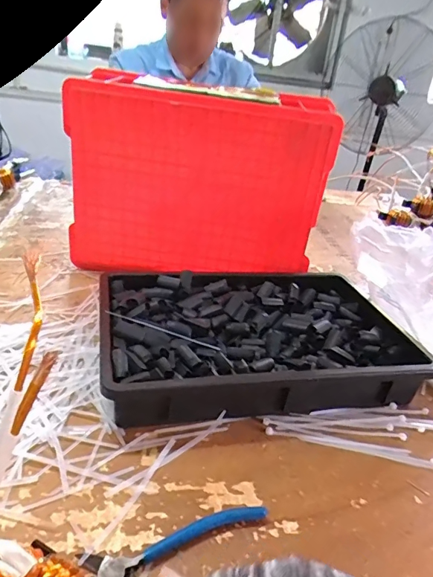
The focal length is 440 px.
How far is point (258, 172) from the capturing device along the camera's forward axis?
62.9 cm

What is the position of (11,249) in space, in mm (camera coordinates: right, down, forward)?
(-360, -69, 769)

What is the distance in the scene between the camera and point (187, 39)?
111.3 centimetres

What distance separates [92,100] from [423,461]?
598 millimetres

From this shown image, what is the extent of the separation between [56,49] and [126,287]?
7.849 ft

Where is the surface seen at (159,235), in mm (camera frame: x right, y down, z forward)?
(-91, -85, 703)

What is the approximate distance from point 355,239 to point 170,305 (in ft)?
0.817

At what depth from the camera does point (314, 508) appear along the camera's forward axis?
0.382 metres

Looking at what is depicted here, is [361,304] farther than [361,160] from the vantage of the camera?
No

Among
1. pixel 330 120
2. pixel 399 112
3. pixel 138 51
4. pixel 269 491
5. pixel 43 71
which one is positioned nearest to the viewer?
pixel 269 491

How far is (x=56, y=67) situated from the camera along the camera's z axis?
2.460m

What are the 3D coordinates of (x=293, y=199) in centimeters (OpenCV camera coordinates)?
(11.2, -13.0, 63.9)

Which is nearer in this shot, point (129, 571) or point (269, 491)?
point (129, 571)

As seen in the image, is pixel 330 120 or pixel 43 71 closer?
pixel 330 120

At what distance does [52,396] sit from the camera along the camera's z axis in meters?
0.459

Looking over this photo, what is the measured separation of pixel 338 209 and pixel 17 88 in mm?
2090

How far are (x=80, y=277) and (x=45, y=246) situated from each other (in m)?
0.155

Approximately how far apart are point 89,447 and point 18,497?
7.2cm

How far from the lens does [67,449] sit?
1.335 feet

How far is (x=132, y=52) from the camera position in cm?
121.8

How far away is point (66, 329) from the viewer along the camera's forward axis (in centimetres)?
56.9

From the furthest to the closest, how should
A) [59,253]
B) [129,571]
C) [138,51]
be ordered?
1. [138,51]
2. [59,253]
3. [129,571]

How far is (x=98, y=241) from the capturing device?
706mm
